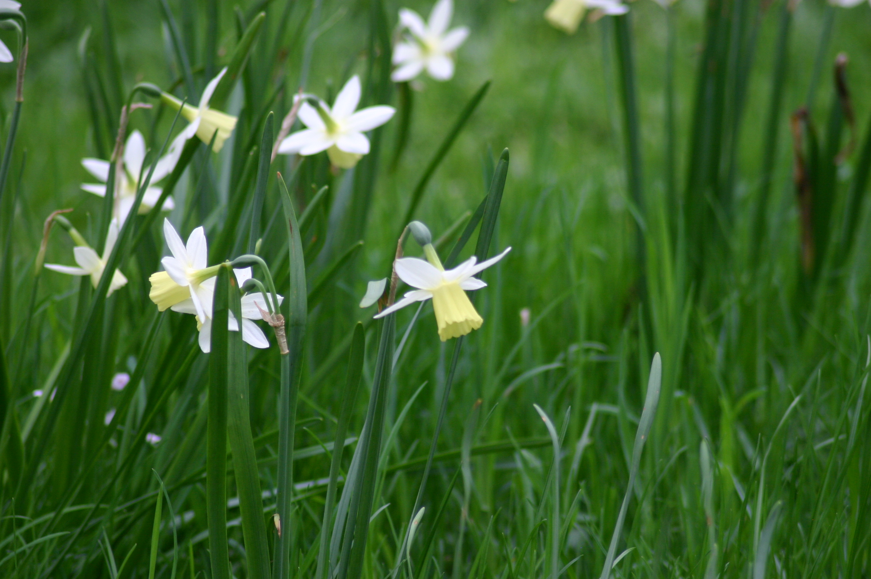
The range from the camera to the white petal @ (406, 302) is 38.1cm.
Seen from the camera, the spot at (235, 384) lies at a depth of 38.7cm.
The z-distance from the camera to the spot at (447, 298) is 39.8cm.
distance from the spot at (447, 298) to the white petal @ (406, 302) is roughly 2.6cm
